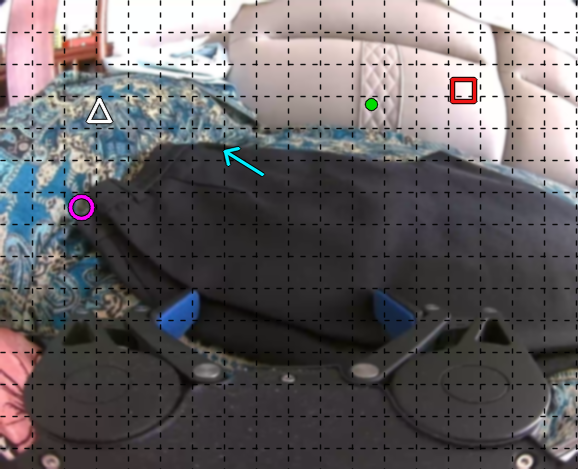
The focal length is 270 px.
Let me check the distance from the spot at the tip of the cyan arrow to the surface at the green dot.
348 mm
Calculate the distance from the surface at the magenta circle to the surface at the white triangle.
146 mm
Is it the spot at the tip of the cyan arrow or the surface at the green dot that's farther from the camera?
The surface at the green dot
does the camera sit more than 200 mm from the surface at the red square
Yes
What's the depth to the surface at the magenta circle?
215 mm
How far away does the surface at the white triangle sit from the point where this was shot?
263 mm
